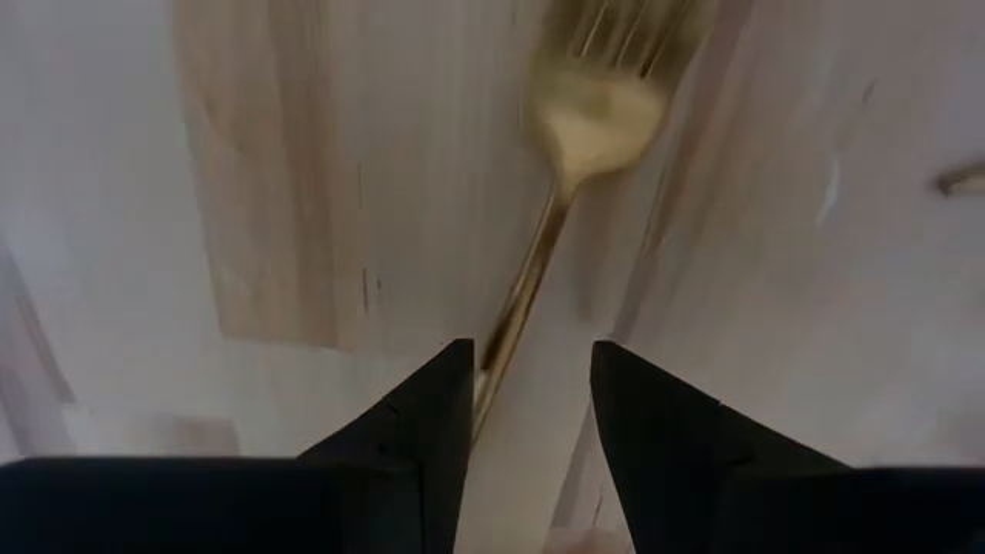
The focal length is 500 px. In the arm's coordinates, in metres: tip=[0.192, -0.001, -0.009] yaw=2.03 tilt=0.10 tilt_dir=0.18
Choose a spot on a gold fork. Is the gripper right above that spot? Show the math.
Gold fork: pixel (593, 106)
Where the gripper would land: (539, 341)
Gap right in the image ~ 0.008 m
Gap up in the image ~ 0.054 m
Image right, in the arm's axes = (cos(yaw), sin(yaw)) = (cos(2.03), sin(2.03)) = (-0.443, 0.896)
Image up, in the arm's axes = (-sin(yaw), cos(yaw)) = (-0.896, -0.443)
Move = gap right * image right + gap up * image up = 0.008 * (-0.443, 0.896) + 0.054 * (-0.896, -0.443) = (-0.052, -0.017) m
Target = tip + move = (0.192, -0.001) + (-0.052, -0.017) = (0.140, -0.018) m
Distance to move = sqrt((-0.052)**2 + (-0.017)**2) = 0.055 m
Lined up (within 0.02 m)? 0.055 >= 0.02, so no
